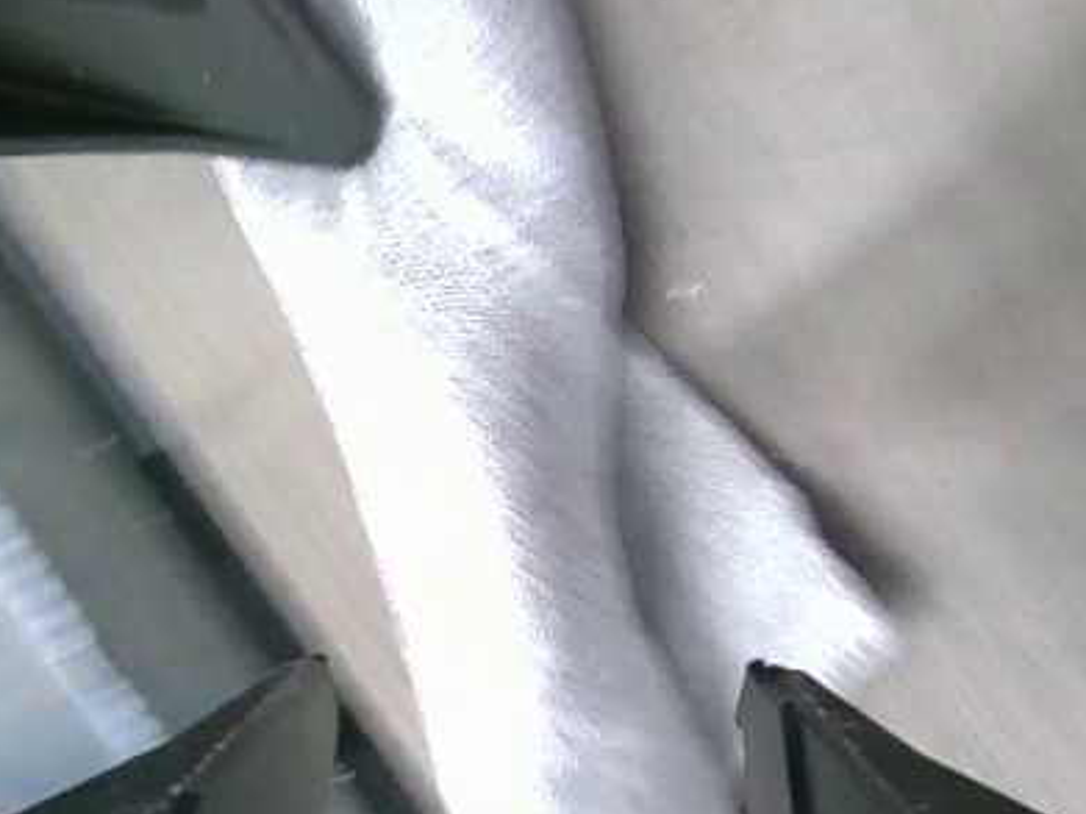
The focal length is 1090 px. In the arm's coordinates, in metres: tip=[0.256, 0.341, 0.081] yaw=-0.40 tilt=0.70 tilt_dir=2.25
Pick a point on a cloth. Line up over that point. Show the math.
Cloth: pixel (590, 548)
Going straight down, the gripper lands at: (768, 493)
Offset right in the picture ≈ -0.023 m
Offset up in the picture ≈ -0.009 m
Picture right, in the arm's axes = (cos(yaw), sin(yaw)) = (cos(-0.40), sin(-0.40)) = (0.921, -0.389)
Picture up, in the arm's axes = (-sin(yaw), cos(yaw)) = (0.389, 0.921)
Move = offset right * picture right + offset up * picture up = -0.023 * (0.921, -0.389) + (-0.009) * (0.389, 0.921) = (-0.025, 0.001) m
Target = tip + move = (0.256, 0.341) + (-0.025, 0.001) = (0.231, 0.342) m
Length of the move = sqrt((-0.025)^2 + 0.001^2) = 0.025 m
Lined up before the move (within 0.02 m)? 0.025 >= 0.02, so no
